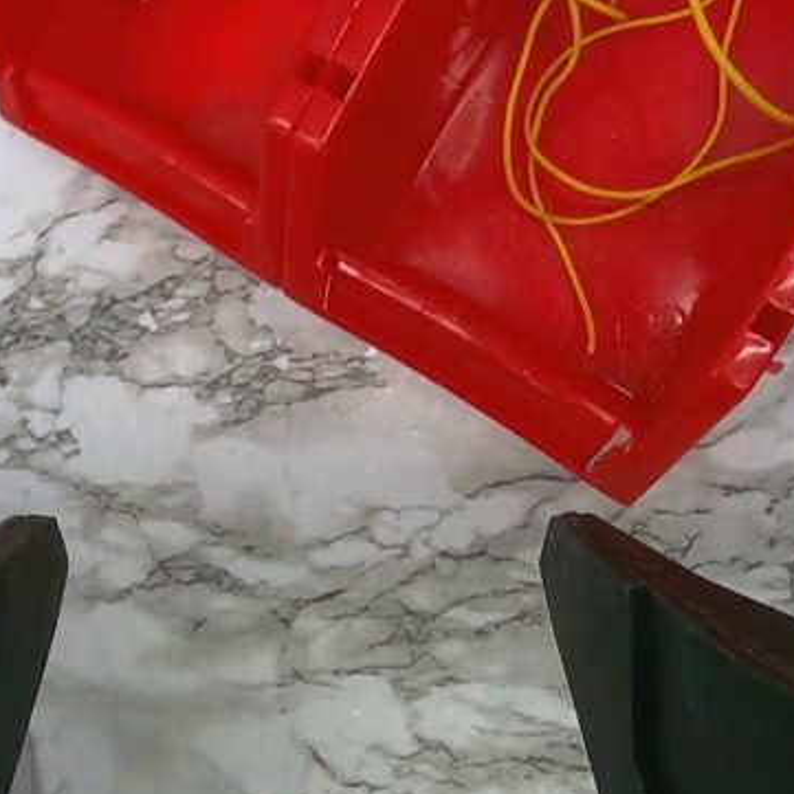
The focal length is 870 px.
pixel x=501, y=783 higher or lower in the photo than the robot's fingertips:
lower
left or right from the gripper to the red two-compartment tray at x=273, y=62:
left
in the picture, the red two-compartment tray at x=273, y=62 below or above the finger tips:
above
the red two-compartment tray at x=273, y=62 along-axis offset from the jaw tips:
20.1 centimetres
